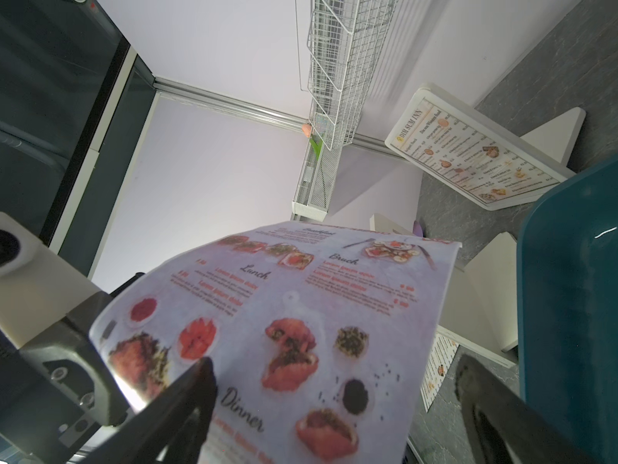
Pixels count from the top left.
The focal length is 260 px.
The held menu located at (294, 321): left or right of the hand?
Should be left.
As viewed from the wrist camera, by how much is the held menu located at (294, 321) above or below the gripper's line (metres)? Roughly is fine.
Should be 0.01 m up.
